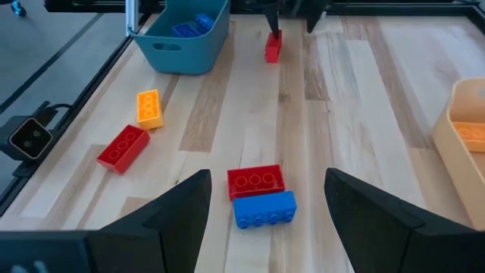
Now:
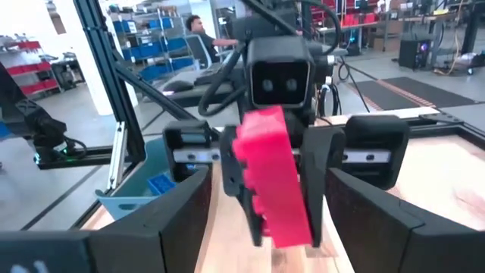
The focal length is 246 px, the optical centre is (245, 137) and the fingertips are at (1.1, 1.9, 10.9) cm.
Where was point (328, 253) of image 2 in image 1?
[322, 96]
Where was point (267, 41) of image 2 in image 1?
out of view
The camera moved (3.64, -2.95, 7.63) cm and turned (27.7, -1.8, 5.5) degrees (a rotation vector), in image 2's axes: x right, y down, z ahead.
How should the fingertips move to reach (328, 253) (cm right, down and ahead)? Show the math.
Same point in image 1: (322, 96)
Lens distortion: small
With the camera's turn undone = (322, 96) rotated by (-27.7, 1.8, -5.5) degrees = (335, 210)
Disparity in y = 210 - 253 = -43 px
Pixels from centre = 210 - 137 = 73 px
Depth = (focal length × move down - pixels from centre × move ahead) / disparity = (246 × (-2.95) - 73 × 7.63) / (-43) = (-725.7 - 556.99) / (-43) = -1282.69 / (-43) = 29.8 cm
Right of the camera = (x - centre x) × depth / focal length = (328 - 245) × 29.8 / 246 = 10.1 cm
Down from the camera = (y - centre y) × depth / focal length = (253 - 137) × 29.8 / 246 = 14.1 cm
Offset = (right, down, depth) - fingertips = (10.1, 14.1, 29.8) - (1.1, 1.9, 10.9) = (9.0, 12.2, 18.9) cm
Would the fingertips close on that exact spot? no
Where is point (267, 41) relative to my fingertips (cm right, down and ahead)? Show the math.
Same point in image 1: out of view, so can't triangulate
Estimated depth ≈ 19.1 cm
Right of the camera = (x - centre x) × depth / focal length = (267 - 245) × 19.1 / 246 = 1.7 cm
Down from the camera = (y - centre y) × depth / focal length = (41 - 137) × 19.1 / 246 = -7.5 cm
Offset = (right, down, depth) - fingertips = (1.7, -7.5, 19.1) - (1.1, 1.9, 10.9) = (0.6, -9.4, 8.2) cm
Would the fingertips close on that exact spot? no
